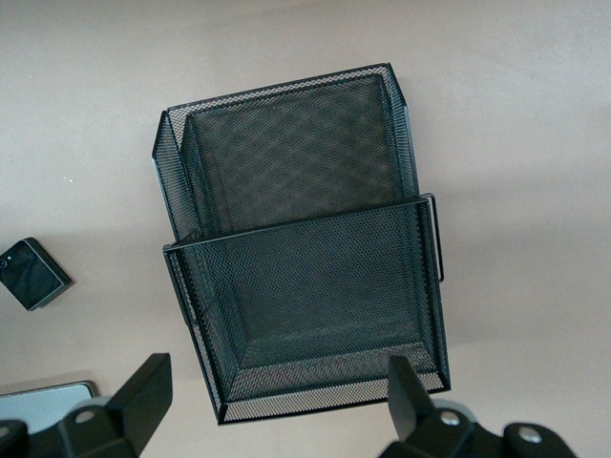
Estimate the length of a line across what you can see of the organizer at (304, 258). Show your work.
Real size ≈ 35.2 cm
Opposite edges: (275, 86), (330, 407)
Apparent size = √((330 - 275)² + (407 - 86)²) = 326 px
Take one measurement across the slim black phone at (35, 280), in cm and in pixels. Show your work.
Real size ≈ 8.7 cm
Opposite edges: (9, 250), (52, 299)
Apparent size = √((52 - 9)² + (299 - 250)²) = 65 px
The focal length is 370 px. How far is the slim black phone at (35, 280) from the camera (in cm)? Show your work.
Depth = focal length · real size / apparent size = 370 · 8.7 / 65 = 49.5 cm
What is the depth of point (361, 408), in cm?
55.0
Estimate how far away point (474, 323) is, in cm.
51.6
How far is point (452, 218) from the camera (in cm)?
48.3
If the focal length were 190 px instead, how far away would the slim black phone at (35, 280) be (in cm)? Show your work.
Depth = focal length · real size / apparent size = 190 · 8.7 / 65 = 25.4 cm
